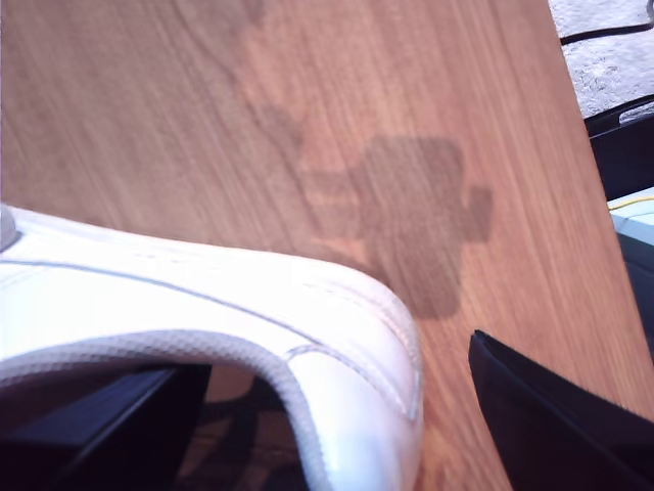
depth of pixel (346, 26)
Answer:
16.2 centimeters.
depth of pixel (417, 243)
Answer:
17.6 centimeters.
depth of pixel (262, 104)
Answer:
17.0 centimeters.
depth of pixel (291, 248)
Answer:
18.1 centimeters.
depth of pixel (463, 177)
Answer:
16.9 centimeters.
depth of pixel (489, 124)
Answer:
16.5 centimeters.
